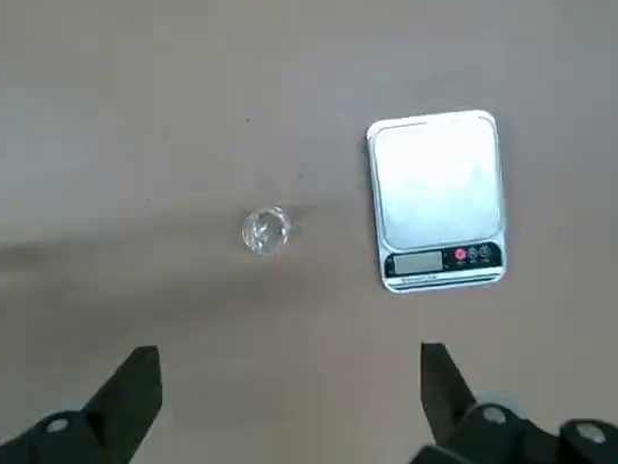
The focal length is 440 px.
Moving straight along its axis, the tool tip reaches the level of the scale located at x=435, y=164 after 34.7 centimeters.
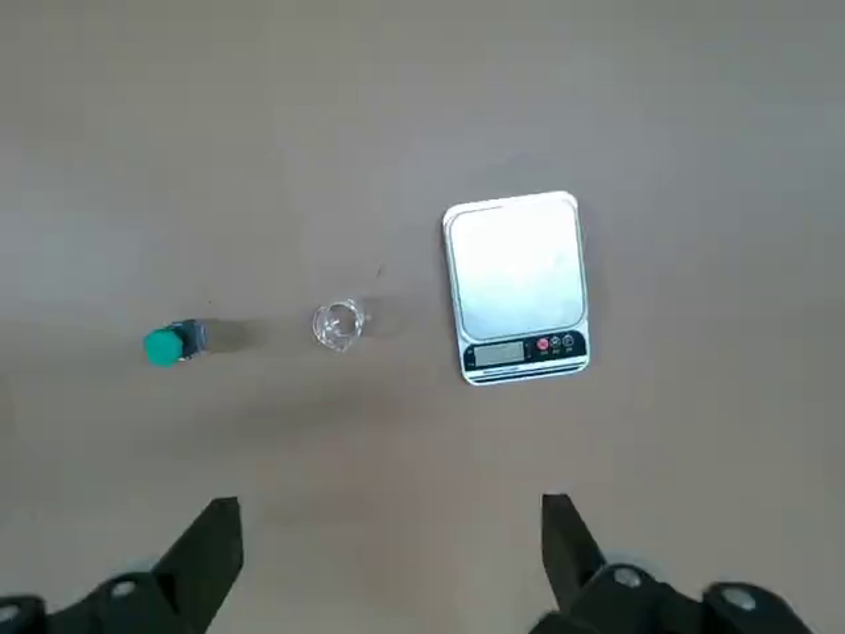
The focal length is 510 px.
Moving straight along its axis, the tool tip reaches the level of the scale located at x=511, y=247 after 40.3 centimeters.
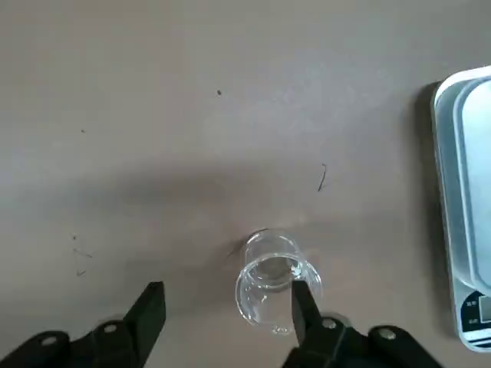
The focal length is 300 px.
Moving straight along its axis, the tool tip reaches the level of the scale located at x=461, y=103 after 3.8 centimeters.
